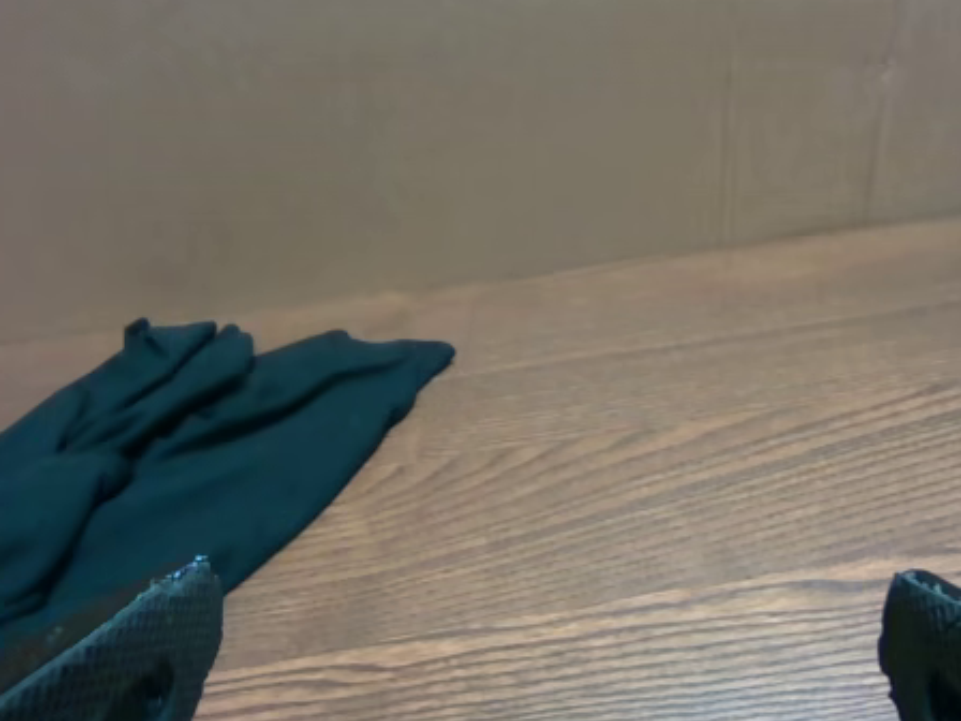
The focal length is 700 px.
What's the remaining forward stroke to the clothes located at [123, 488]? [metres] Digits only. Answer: 0.237
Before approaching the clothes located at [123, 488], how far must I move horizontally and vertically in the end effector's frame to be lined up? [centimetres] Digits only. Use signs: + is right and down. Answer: (-23.8, 16.4)
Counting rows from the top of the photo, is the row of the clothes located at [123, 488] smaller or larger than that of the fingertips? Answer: smaller
